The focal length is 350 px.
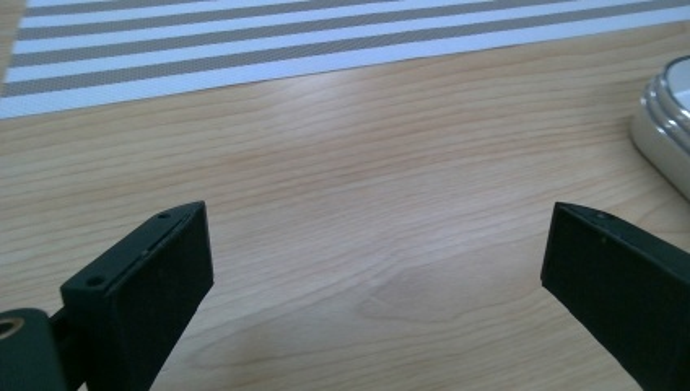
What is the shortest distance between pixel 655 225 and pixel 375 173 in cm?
12.8

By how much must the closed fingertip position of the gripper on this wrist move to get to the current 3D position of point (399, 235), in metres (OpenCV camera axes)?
(0.013, 0.009, 0.033)

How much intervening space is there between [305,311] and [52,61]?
191 mm

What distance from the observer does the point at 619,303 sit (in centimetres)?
6.9

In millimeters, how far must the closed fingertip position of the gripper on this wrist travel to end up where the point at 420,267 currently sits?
39

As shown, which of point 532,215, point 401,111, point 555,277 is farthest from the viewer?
point 401,111

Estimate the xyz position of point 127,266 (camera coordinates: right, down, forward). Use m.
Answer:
(-0.038, 0.012, 0.061)

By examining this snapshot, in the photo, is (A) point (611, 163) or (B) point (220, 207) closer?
(B) point (220, 207)

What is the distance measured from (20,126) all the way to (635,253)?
0.231 metres

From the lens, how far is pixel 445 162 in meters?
0.168

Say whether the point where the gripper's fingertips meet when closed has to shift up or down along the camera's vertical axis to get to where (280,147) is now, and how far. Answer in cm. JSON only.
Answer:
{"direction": "up", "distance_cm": 3.0}

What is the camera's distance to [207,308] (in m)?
0.126

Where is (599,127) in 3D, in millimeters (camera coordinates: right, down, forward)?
(136, -36, 187)

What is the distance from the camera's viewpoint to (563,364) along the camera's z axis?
12.4cm

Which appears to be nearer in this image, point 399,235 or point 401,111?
point 399,235

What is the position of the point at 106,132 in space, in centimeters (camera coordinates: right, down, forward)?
(-11.2, -3.0, 16.4)

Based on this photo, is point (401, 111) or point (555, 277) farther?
point (401, 111)

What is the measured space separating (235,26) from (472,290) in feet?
0.642

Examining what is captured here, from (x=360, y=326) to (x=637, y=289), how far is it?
0.084 meters

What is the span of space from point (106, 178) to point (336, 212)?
0.329 feet

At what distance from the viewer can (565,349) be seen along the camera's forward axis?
4.99 inches

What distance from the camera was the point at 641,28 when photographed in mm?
240

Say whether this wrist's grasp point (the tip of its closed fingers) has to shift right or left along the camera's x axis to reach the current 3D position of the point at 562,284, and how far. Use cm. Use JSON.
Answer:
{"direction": "right", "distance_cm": 4.2}

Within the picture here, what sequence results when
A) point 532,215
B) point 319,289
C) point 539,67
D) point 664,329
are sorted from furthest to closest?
point 539,67
point 532,215
point 319,289
point 664,329

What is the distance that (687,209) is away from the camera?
16.3 centimetres

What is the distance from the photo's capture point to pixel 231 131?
0.557ft

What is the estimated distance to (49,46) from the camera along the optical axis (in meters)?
0.193
